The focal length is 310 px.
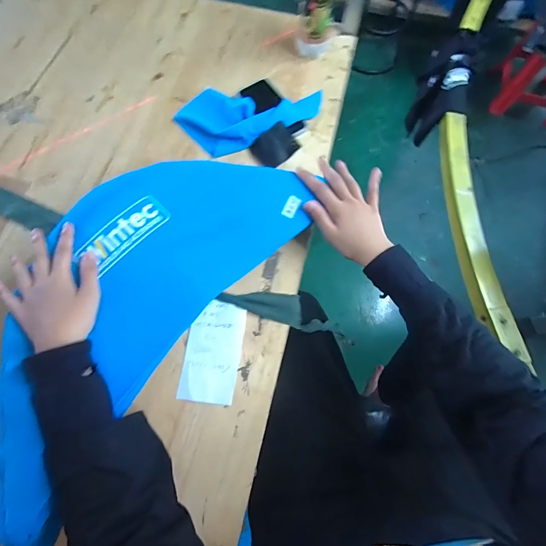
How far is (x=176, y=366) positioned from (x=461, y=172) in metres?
0.707

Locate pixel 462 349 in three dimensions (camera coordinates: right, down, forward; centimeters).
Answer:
(22.0, 8.9, 35.3)

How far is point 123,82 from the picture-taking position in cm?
59.3

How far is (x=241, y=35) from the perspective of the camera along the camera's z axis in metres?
0.641

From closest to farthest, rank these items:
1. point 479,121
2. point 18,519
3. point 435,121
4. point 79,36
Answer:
point 18,519, point 79,36, point 435,121, point 479,121

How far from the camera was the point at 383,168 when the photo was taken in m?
1.551

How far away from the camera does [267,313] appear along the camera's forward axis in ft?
1.497

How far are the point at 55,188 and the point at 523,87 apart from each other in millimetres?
1938

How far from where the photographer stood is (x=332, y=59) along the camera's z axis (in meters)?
0.638

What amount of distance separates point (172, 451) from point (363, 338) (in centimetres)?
94.9

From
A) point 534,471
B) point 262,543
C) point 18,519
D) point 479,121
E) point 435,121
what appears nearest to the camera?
point 534,471

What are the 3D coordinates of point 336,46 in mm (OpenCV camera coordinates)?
(134, -477, 644)

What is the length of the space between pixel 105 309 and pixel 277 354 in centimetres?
23.3

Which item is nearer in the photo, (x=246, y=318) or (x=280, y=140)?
(x=246, y=318)

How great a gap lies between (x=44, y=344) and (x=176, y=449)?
206 mm

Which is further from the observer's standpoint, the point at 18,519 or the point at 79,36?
the point at 79,36

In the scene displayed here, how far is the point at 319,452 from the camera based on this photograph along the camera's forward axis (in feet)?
1.660

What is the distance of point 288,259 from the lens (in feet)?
1.591

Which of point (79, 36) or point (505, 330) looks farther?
point (79, 36)

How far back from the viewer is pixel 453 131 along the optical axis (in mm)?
713

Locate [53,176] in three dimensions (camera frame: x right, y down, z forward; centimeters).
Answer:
(-37.6, -16.4, 52.5)

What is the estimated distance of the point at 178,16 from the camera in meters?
0.652

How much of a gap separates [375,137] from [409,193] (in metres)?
0.325
